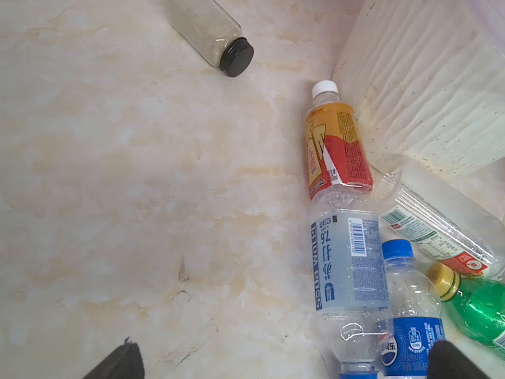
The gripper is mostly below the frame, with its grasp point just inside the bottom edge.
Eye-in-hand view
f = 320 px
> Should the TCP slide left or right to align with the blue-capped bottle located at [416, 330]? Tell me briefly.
From what I can see, right.
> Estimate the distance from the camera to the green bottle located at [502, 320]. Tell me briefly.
Estimated at 11.4 inches.
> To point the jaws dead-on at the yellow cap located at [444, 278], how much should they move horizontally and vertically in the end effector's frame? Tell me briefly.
It's 6.1 inches to the right and 4.8 inches down.
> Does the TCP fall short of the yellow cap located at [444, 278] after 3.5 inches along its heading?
yes
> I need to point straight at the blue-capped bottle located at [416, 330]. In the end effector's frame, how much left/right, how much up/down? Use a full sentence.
The gripper should go 4.4 inches to the right and 5.2 inches down.
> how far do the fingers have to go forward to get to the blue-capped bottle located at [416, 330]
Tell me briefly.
4.8 inches from the fingertips.
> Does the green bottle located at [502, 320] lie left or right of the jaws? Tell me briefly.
I'm going with right.
